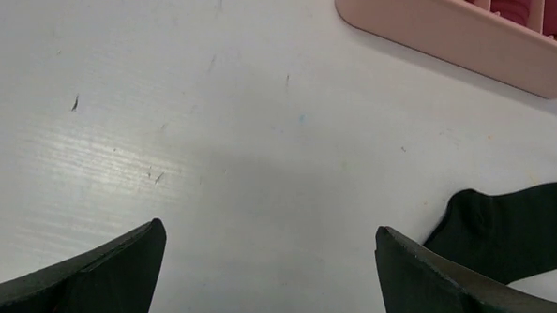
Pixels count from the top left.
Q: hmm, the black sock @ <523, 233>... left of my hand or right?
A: Right
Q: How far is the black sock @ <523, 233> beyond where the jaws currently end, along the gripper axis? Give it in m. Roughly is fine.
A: About 0.12 metres
